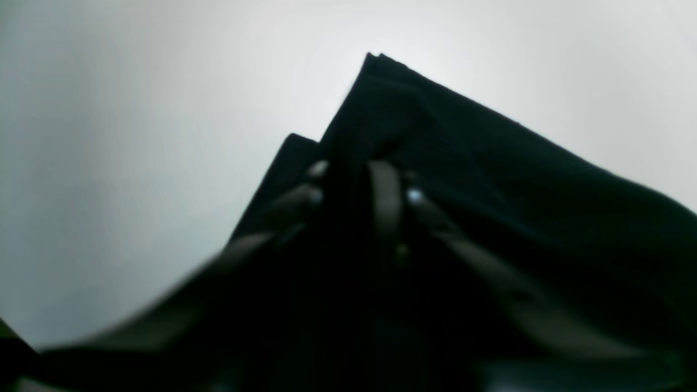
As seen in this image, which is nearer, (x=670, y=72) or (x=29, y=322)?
(x=29, y=322)

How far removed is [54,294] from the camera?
0.144 m

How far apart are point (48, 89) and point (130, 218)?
0.316 ft

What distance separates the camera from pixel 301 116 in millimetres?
178

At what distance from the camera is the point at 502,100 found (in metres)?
0.193

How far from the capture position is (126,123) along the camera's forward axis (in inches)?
6.62

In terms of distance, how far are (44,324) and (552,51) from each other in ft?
1.115

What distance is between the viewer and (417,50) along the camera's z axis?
0.646 feet

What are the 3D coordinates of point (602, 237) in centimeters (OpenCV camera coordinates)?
(13.9, 2.2, 16.4)

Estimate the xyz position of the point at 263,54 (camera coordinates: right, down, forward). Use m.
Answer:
(-0.057, -0.092, 0.186)

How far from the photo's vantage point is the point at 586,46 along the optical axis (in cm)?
21.0

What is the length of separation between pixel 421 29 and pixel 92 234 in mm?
232

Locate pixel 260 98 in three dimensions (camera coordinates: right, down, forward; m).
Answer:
(-0.057, -0.061, 0.179)

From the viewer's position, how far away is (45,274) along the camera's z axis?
14.6 centimetres

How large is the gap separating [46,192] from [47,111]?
0.162ft

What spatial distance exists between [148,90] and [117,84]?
1.9 cm

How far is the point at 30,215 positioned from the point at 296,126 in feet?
0.482

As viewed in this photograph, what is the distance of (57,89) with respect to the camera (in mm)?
170

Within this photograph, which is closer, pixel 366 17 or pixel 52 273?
pixel 52 273

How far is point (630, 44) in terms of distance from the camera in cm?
21.4
